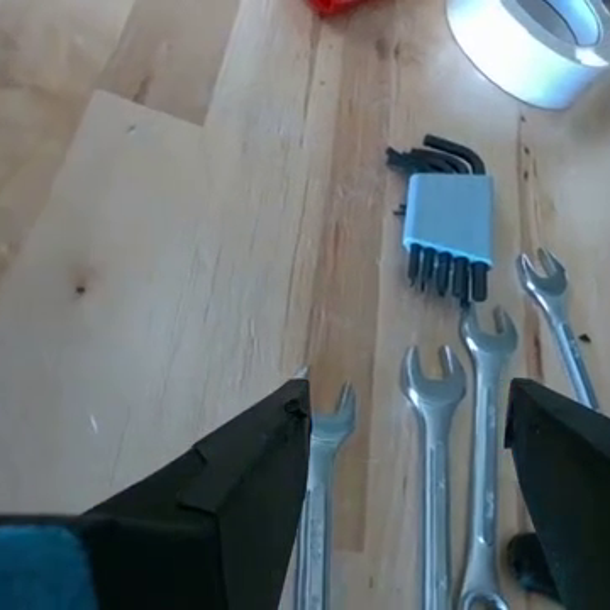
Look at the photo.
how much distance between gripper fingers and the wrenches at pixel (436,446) 111 mm.
